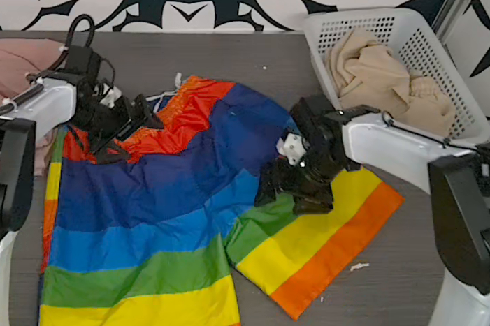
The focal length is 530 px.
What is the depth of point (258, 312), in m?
0.855
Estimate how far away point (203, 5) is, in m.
1.235
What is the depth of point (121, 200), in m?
0.950
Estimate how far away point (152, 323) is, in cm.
81.7
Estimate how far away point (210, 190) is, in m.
0.960
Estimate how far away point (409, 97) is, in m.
1.037
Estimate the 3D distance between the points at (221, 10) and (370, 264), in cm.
63.9
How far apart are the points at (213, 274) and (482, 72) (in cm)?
74.4
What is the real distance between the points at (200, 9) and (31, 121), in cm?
71.2
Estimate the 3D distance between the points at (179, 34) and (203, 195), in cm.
45.9
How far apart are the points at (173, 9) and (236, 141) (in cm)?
37.7
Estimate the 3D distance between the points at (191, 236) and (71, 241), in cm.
20.7
